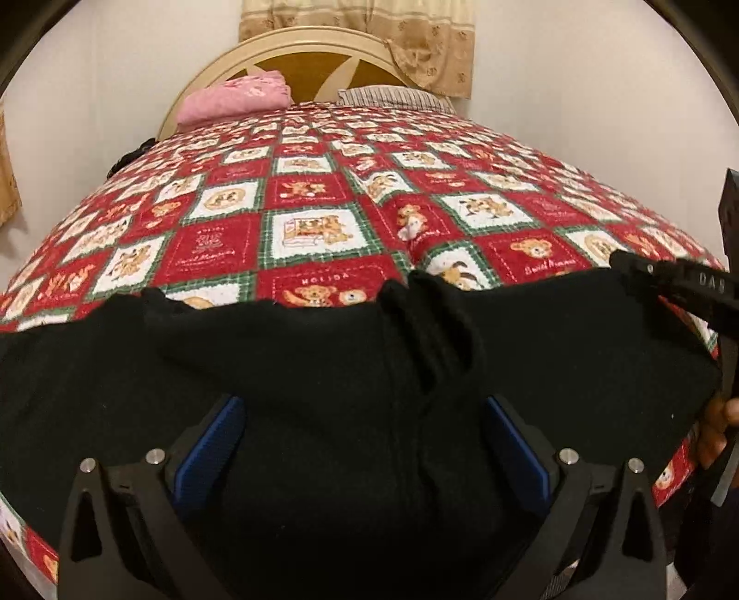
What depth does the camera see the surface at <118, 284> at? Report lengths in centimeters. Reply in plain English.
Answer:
Looks like 18.1 cm.
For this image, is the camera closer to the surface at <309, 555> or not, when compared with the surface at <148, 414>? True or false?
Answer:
true
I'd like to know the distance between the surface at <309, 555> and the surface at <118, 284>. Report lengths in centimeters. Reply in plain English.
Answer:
The distance is about 25.2 cm.
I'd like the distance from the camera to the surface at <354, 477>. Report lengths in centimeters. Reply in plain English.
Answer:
8.6 cm, roughly.
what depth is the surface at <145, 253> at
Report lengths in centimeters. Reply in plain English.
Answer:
Maybe 21.2 cm.
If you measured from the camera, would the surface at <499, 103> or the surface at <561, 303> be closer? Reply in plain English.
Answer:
the surface at <561, 303>
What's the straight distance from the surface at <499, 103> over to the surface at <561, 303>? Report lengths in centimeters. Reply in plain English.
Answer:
That's roughly 219.0 cm.
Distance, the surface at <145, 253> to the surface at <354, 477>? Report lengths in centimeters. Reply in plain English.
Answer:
Estimated: 26.9 cm.
